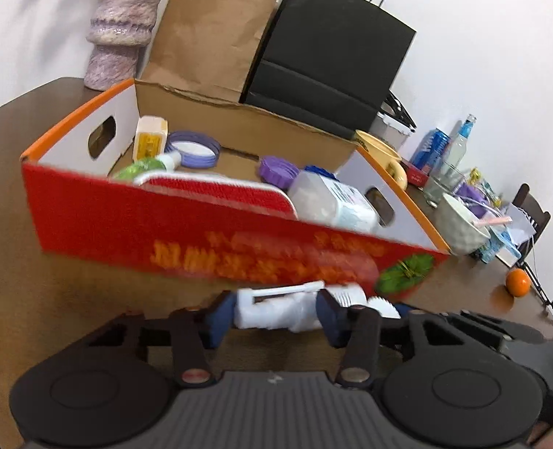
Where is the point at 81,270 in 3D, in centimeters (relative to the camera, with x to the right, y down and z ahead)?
(-12.8, 2.9, 14.3)

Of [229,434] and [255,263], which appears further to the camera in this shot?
[255,263]

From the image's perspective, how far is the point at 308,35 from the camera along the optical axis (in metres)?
0.396

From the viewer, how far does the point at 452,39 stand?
474 millimetres

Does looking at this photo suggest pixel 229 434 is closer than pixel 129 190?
Yes

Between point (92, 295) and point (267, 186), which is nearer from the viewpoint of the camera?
point (92, 295)

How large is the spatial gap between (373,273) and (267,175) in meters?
0.169

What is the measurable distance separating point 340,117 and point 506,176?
0.801 meters

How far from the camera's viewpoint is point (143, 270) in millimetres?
162

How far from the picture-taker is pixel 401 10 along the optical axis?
0.438 meters

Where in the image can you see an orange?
(518,282)

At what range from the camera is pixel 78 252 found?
0.142m

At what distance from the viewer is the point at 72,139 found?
150 millimetres

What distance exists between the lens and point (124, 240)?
142 millimetres

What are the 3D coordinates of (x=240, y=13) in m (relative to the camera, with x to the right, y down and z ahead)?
(-0.066, -0.390, 0.389)

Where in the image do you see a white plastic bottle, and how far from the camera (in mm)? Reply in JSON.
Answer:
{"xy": [277, 308], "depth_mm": 143}

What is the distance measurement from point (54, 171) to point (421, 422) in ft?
0.561

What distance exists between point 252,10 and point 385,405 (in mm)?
559

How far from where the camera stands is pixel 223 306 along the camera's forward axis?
11.4 centimetres
